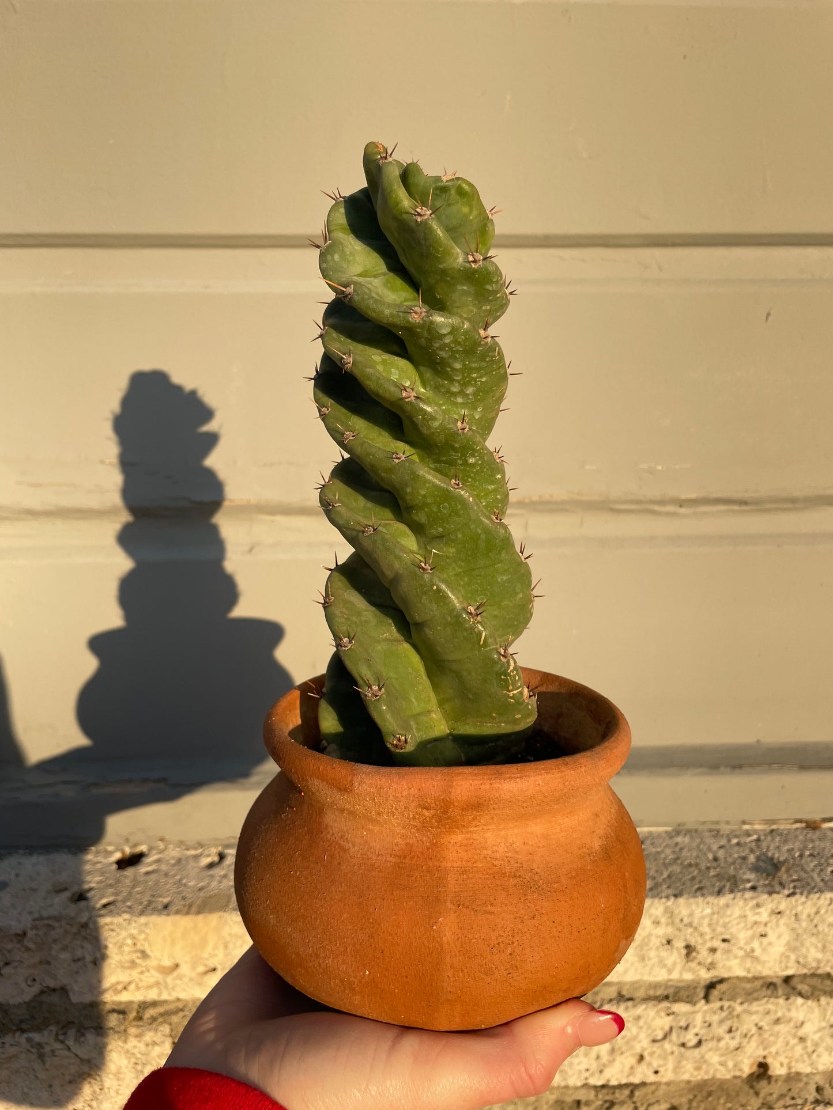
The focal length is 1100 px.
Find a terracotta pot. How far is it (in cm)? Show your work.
Pixel: (445, 869)
Edge pixels: (236, 886), (639, 856)
Apparent size = sqrt((639 - 236)^2 + (886 - 856)^2) = 404 px
Real size ≈ 12.9 cm
Depth = focal length * real size / apparent size = 1100 * 12.9 / 404 = 35.1 cm
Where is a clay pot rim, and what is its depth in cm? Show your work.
Pixel: (447, 780)
Edge pixels: (270, 754), (626, 757)
Apparent size = sqrt((626 - 270)^2 + (757 - 754)^2) = 356 px
Real size ≈ 11.5 cm
Depth = focal length * real size / apparent size = 1100 * 11.5 / 356 = 35.5 cm
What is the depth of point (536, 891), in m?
0.349
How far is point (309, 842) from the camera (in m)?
0.369
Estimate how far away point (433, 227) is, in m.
0.330
